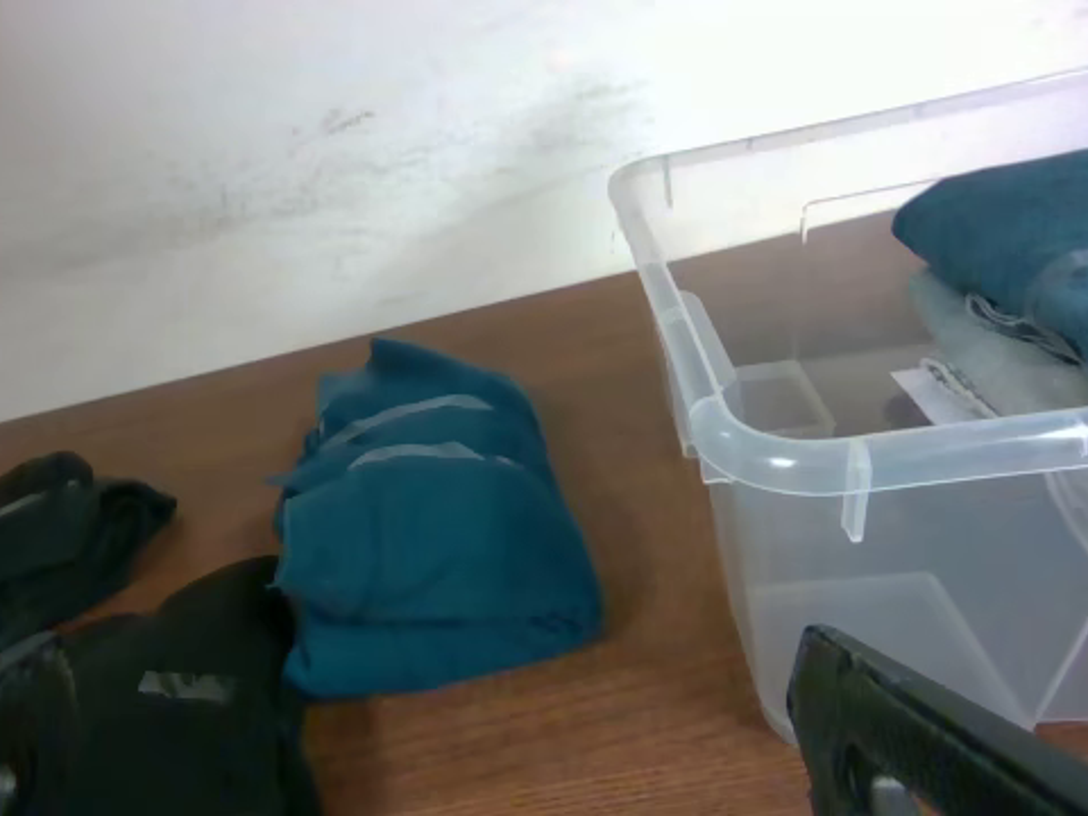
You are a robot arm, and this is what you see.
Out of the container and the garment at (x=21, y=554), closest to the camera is the container.
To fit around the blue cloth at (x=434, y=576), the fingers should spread 115 millimeters.
